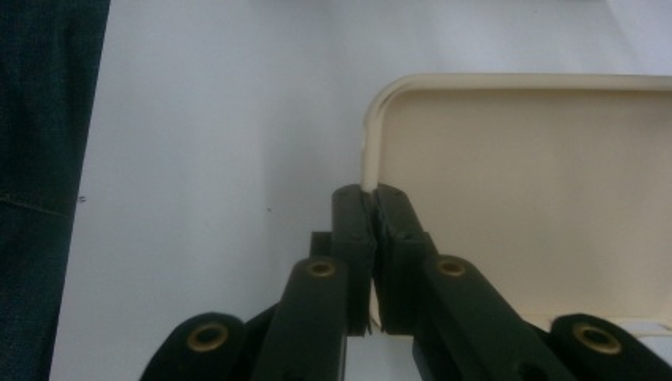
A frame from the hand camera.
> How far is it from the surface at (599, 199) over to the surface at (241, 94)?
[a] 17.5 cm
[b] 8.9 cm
[a] 17.5 cm
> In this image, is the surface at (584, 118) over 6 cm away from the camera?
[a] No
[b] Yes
[b] Yes
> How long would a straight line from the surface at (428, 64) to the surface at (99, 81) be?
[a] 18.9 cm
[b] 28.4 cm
[a] 18.9 cm
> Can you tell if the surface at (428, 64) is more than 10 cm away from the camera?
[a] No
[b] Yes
[b] Yes
